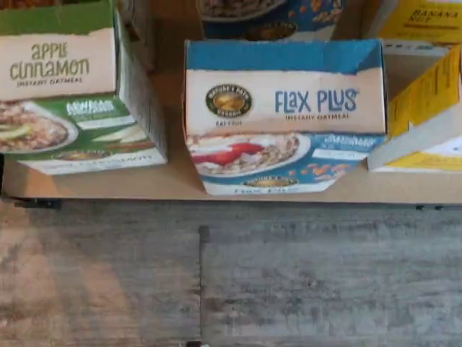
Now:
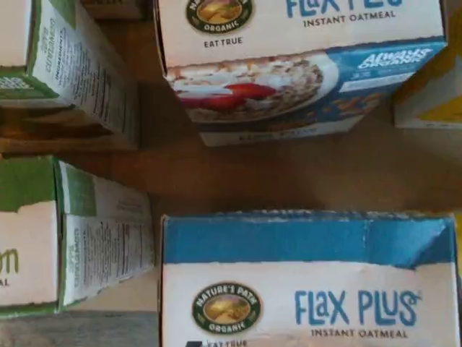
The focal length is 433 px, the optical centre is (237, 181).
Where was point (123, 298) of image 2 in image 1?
[143, 186]
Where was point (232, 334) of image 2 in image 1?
[232, 117]
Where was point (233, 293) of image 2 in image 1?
[233, 91]
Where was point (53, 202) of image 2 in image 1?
[112, 28]
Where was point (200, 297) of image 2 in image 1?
[211, 92]
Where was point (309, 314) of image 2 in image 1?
[284, 106]
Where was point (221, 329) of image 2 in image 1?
[225, 113]
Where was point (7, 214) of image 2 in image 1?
[81, 36]
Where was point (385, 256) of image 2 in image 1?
[335, 67]
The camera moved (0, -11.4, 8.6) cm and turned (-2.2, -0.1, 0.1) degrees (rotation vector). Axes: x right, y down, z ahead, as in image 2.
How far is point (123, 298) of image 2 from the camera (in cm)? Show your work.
In image 1: (143, 186)
Lens distortion: small
Without the rotation = (143, 186) rotated by (2.2, 0.1, -0.1) degrees = (144, 170)
Disparity in y = 170 - 298 = -128 px
Pixels from centre = 170 - 181 = -11 px
Depth = (focal length × move down - pixels from centre × move ahead) / disparity = (433 × (-11.4) - (-11) × 8.6) / (-128) = (-4936.2 - (-94.6)) / (-128) = -4841.6 / (-128) = 37.8 cm
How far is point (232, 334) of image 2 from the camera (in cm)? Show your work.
In image 1: (232, 117)
Lens distortion: small
Without the rotation = (232, 117) rotated by (2.2, 0.1, -0.1) degrees = (233, 100)
Disparity in y = 100 - 334 = -234 px
Pixels from centre = 100 - 181 = -81 px
Depth = (focal length × move down - pixels from centre × move ahead) / disparity = (433 × (-11.4) - (-81) × 8.6) / (-234) = (-4936.2 - (-696.6)) / (-234) = -4239.6 / (-234) = 18.1 cm
